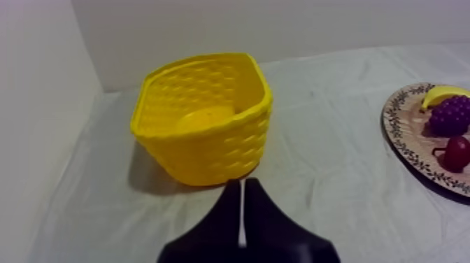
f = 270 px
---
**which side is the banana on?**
right

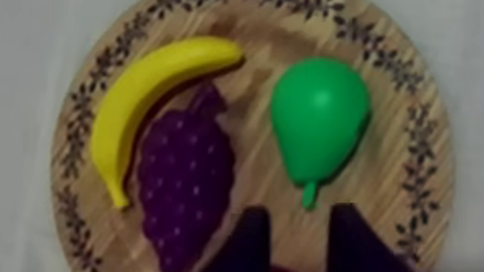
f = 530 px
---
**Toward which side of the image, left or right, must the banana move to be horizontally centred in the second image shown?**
right

